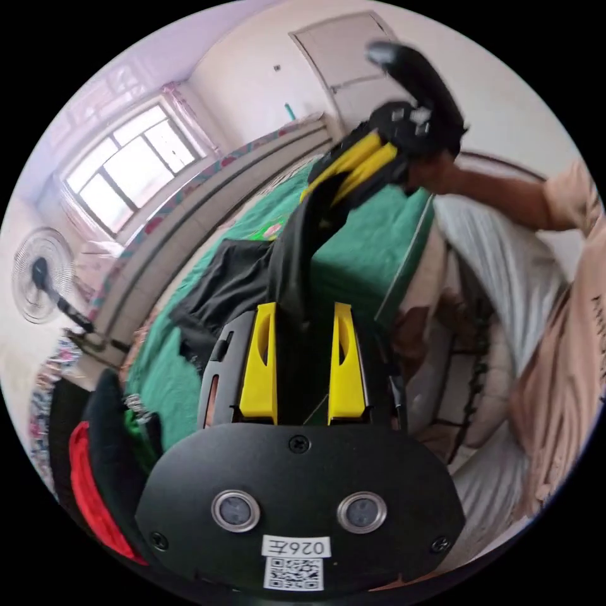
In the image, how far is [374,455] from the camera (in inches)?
1.66

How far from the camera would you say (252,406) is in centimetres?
6.2

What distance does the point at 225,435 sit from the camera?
46mm

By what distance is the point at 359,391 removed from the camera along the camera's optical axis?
0.069m

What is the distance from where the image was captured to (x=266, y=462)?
0.041m

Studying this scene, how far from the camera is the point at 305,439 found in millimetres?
48

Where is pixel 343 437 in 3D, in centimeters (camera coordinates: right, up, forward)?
(1.2, -4.1, 4.8)

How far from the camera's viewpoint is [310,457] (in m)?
0.042

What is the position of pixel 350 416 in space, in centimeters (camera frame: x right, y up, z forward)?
(1.8, -4.2, 6.2)

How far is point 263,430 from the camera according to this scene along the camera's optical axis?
0.161 feet

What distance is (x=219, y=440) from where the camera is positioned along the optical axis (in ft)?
0.145

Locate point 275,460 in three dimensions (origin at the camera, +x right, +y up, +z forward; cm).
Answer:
(-0.9, -4.5, 4.1)
